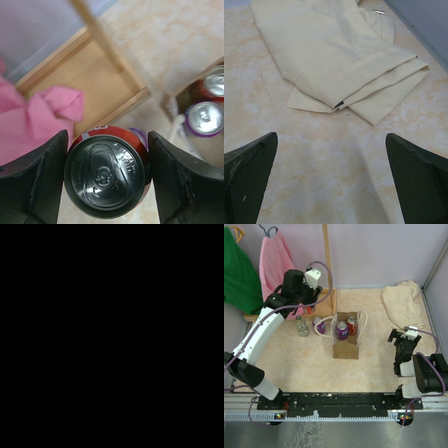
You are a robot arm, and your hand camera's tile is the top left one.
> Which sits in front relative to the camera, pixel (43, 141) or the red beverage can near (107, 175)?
Pretty sure it's the red beverage can near (107, 175).
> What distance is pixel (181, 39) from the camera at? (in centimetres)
The camera is 44.1 centimetres from pixel (181, 39).
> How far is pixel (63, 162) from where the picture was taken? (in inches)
4.9 inches, roughly.
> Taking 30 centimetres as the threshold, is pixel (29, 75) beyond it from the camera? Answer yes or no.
yes
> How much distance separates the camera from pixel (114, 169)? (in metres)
Looks like 0.118 metres.
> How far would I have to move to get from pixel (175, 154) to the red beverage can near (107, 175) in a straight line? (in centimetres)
That's roughly 4.7 centimetres.
